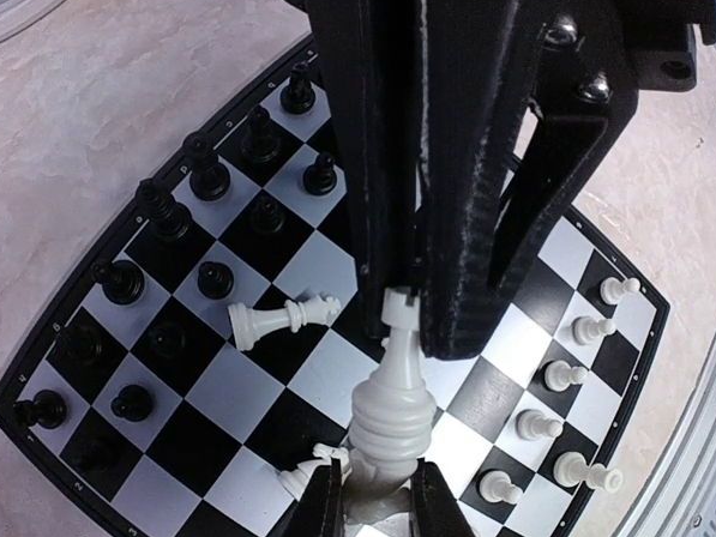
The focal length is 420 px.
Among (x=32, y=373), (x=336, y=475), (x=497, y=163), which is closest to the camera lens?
(x=497, y=163)

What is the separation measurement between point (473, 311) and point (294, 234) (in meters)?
0.12

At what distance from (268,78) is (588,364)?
0.23 meters

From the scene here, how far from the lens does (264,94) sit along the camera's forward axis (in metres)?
0.20

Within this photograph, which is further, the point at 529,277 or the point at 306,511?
the point at 529,277

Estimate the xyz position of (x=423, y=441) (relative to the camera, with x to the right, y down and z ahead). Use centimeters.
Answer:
(1.3, 3.5, 8.0)

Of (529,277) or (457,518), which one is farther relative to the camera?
(529,277)

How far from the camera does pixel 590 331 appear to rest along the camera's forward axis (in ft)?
0.65

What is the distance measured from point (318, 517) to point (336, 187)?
153 millimetres

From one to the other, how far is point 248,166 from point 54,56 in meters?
0.17

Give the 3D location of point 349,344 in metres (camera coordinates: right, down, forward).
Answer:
(-0.004, 0.033, 0.181)

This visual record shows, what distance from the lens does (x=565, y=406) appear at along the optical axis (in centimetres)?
19.4

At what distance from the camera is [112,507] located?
0.476 feet

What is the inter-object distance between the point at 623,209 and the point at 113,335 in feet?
1.02

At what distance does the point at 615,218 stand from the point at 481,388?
0.526ft

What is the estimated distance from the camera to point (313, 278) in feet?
0.61

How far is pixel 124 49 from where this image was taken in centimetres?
21.1

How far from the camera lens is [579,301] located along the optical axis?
21.0cm

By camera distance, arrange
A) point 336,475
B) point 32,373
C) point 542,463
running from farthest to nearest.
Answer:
point 542,463
point 32,373
point 336,475

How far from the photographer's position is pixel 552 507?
0.18 metres

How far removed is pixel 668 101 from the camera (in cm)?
30.3

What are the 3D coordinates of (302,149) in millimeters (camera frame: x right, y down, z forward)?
(-27, -57, 198)

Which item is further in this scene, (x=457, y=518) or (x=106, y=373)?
(x=106, y=373)
